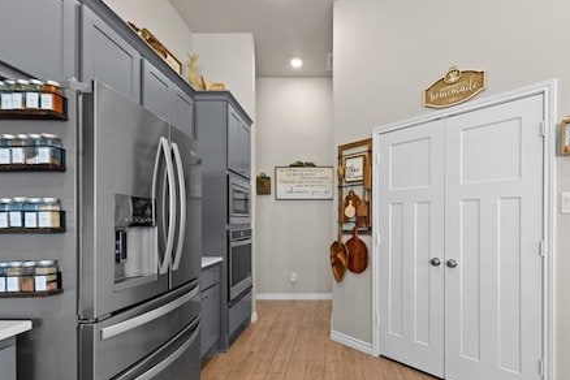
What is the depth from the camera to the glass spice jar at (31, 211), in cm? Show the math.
Edges: (32, 197), (29, 228)
Actual size across the view ≈ 10.6 cm
Apparent size = √((32 - 29)² + (228 - 197)²) = 31 px
Focal length ≈ 390 px
Depth = focal length × actual size / apparent size = 390 × 10.6 / 31 = 133.4 cm
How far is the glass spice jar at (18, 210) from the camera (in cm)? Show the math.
Edges: (18, 196), (15, 228)
Actual size across the view ≈ 10.7 cm
Apparent size = √((18 - 15)² + (228 - 196)²) = 32 px
Depth = focal length × actual size / apparent size = 390 × 10.7 / 32 = 130.4 cm
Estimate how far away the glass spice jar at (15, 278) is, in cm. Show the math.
Edges: (14, 261), (12, 292)
Actual size across the view ≈ 10.8 cm
Apparent size = √((14 - 12)² + (292 - 261)²) = 31 px
Depth = focal length × actual size / apparent size = 390 × 10.8 / 31 = 135.9 cm
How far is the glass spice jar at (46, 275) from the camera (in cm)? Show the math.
Edges: (46, 260), (46, 291)
Actual size across the view ≈ 11.0 cm
Apparent size = 291 - 260 = 31 px
Depth = focal length × actual size / apparent size = 390 × 11.0 / 31 = 138.4 cm
